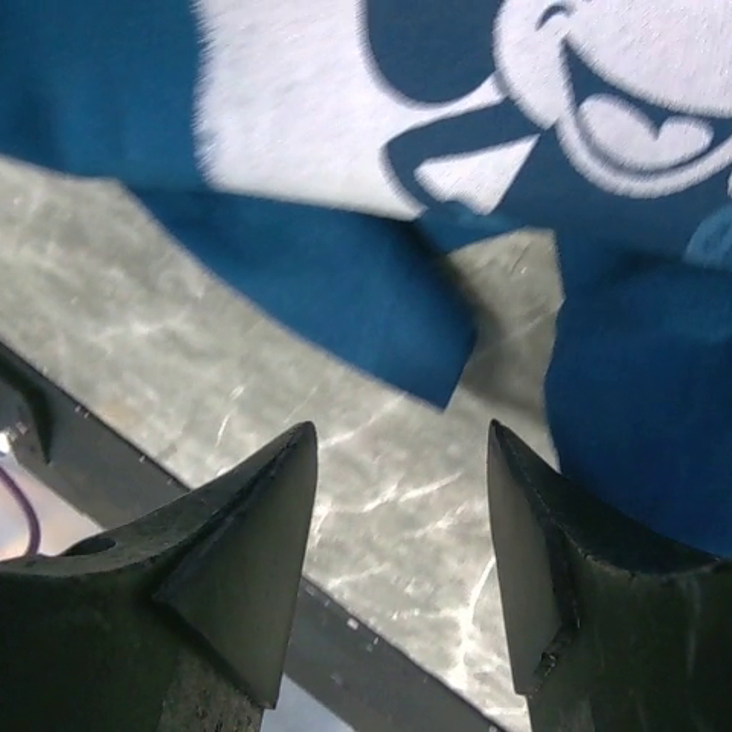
How far to the left or right of where the gripper is pointing is the navy cloth seen at (722, 403)? Tell me briefly.
Around 56 mm to the right.
How far is the navy cloth seen at (722, 403) from me, looking through this camera? Tell me briefly.
The navy cloth seen at (722, 403) sits about 100 mm away.
